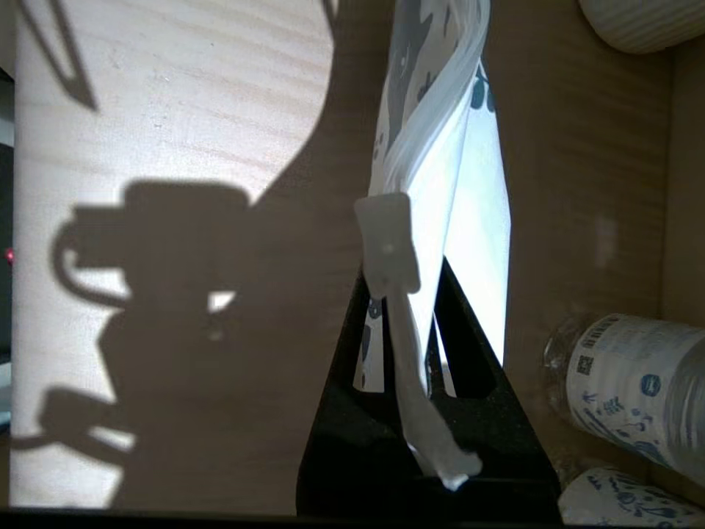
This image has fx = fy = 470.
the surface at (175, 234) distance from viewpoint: 8.0 inches
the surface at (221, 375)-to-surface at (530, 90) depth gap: 2.3 inches
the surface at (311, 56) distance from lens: 8.8 inches
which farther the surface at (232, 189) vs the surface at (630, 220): The surface at (630, 220)
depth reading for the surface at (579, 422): 9.7 inches
